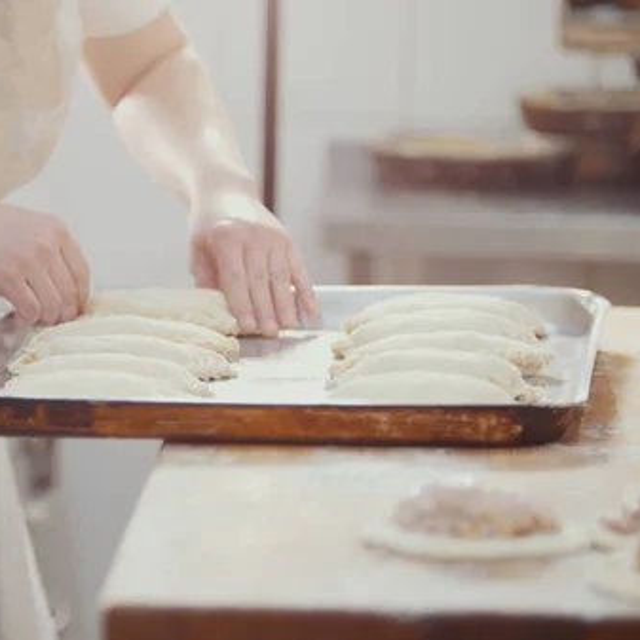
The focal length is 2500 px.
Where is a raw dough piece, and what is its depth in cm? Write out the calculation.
Position in the image: (456, 342)
Endpoints: (335, 363), (553, 352)
Apparent size = sqrt((553 - 335)^2 + (363 - 352)^2) = 218 px
Actual size ≈ 17.6 cm
Depth = focal length * actual size / apparent size = 2500 * 17.6 / 218 = 201.8 cm
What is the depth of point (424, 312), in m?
2.112
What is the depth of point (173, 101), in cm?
240.1
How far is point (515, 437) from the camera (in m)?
1.783
